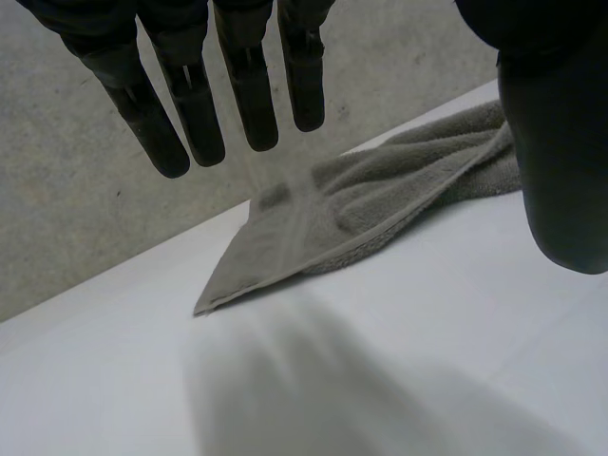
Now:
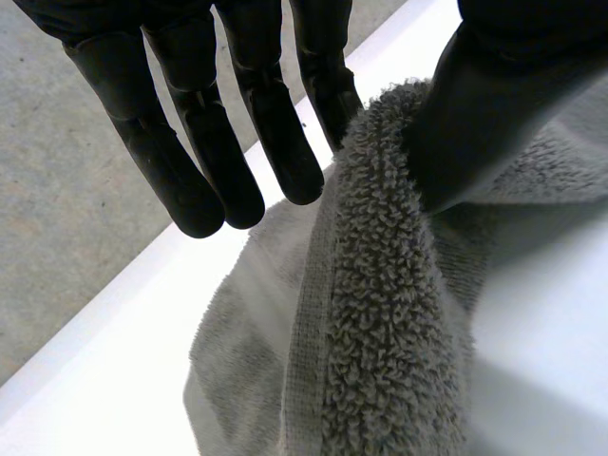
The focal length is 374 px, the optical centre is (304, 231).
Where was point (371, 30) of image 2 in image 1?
[450, 98]
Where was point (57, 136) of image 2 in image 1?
[96, 113]
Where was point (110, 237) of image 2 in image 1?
[114, 229]
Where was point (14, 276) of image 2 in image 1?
[3, 240]
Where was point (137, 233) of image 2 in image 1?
[143, 233]
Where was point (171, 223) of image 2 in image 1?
[181, 233]
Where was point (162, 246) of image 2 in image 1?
[161, 255]
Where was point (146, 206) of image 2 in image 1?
[161, 208]
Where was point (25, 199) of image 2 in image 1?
[42, 165]
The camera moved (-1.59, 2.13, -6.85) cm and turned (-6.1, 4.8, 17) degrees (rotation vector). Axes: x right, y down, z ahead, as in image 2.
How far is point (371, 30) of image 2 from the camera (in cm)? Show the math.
Same point in image 1: (450, 98)
Lens distortion: small
Corrected for the turn = (450, 98) rotated by (6.1, -4.8, -17) degrees = (370, 22)
Disparity in y = 22 - 30 = -8 px, too small to triangulate
Depth by eye ≈ 85.3 cm
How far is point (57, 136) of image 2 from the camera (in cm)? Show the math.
Same point in image 1: (96, 113)
Lens distortion: small
Corrected for the turn = (96, 113) rotated by (6.1, -4.8, -17) degrees = (11, 138)
Disparity in x = 11 - 57 = -46 px
Pixels from centre = 11 - 304 = -293 px
Depth = (focal length × move right - pixels from centre × move ahead) / disparity = (374 × (-1.59) - (-293) × (-6.85)) / (-46) = (-594.66 - 2007.05) / (-46) = -2601.71 / (-46) = 56.6 cm
